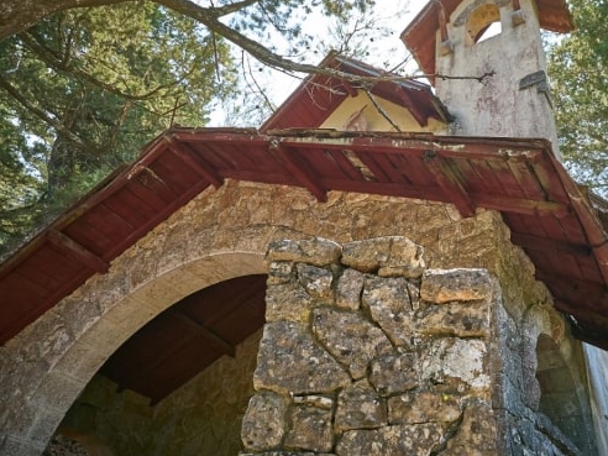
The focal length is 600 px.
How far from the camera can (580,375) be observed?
219 inches

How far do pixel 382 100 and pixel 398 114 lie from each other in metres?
0.39

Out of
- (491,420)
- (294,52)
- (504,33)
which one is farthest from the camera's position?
(504,33)

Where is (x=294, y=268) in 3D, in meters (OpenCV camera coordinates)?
(-0.03, 0.18, 2.76)

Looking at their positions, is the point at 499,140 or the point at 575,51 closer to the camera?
the point at 499,140

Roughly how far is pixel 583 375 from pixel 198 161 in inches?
175

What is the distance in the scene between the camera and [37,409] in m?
6.66

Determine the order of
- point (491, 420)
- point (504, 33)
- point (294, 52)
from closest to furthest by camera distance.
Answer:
point (491, 420), point (294, 52), point (504, 33)

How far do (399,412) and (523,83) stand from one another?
246 inches

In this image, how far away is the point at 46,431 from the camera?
6641 millimetres

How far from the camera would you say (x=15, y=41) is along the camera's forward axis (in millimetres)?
8273

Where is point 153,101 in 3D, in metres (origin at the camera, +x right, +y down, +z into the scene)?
(-1.69, -1.48, 7.49)

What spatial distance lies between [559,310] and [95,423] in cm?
660

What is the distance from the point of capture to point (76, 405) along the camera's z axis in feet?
29.8

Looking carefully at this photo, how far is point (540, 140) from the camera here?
3.95 meters

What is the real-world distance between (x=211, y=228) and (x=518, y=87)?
429cm

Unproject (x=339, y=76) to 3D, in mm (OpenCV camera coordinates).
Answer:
(305, -1218, 4851)

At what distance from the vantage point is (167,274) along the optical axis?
6483mm

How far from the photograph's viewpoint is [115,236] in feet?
23.0

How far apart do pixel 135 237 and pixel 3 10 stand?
2.71 m

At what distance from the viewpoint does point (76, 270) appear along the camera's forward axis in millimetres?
7104

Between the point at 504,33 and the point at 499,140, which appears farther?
the point at 504,33

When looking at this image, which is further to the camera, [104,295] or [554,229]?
[104,295]
